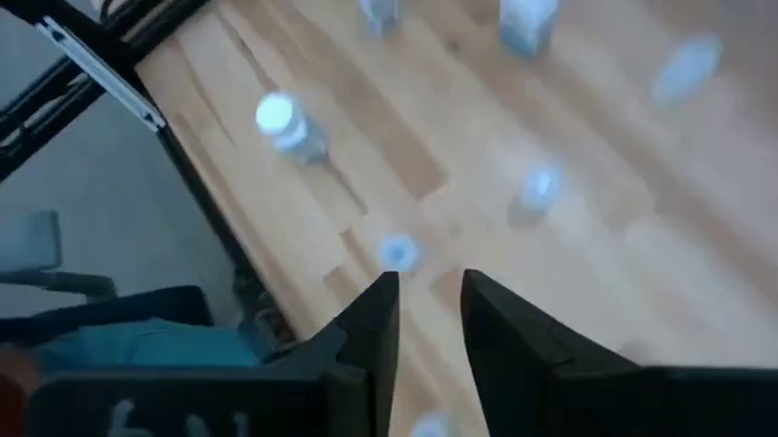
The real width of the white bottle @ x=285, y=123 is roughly 0.043 meters.
